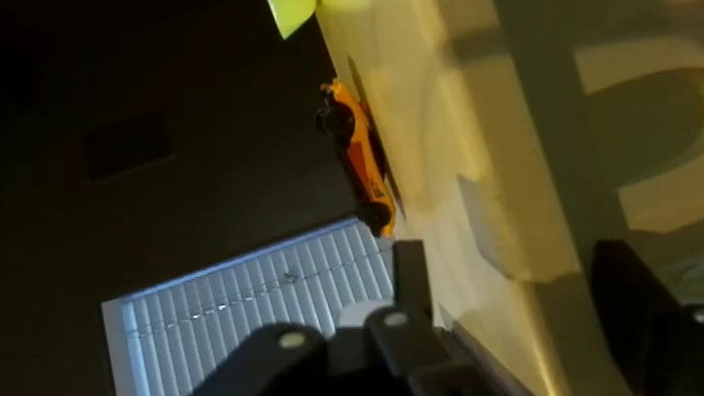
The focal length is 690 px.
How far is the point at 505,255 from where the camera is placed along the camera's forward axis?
15.0 centimetres

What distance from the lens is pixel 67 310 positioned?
231.2cm

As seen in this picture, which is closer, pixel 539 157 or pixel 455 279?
pixel 539 157

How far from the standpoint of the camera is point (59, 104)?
8.826 feet

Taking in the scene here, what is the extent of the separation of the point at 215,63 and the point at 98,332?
1080 millimetres

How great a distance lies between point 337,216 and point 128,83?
1007 mm

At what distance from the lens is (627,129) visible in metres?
0.173

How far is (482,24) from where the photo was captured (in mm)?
145

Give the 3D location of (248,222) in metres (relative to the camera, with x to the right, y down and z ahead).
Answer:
(-0.350, 0.085, 2.382)

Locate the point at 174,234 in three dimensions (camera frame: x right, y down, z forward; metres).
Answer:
(-0.603, 0.126, 2.389)

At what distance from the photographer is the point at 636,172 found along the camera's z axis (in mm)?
175

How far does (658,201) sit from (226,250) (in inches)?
88.06

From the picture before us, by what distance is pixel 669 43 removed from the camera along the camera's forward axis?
17.0 centimetres

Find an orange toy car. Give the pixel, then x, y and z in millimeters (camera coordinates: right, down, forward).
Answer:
(363,159), at (5, -16, 293)

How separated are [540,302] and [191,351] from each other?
219.7 centimetres

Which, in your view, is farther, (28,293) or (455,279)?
(28,293)

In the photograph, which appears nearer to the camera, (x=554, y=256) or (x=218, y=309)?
(x=554, y=256)

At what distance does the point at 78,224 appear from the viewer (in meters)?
2.448
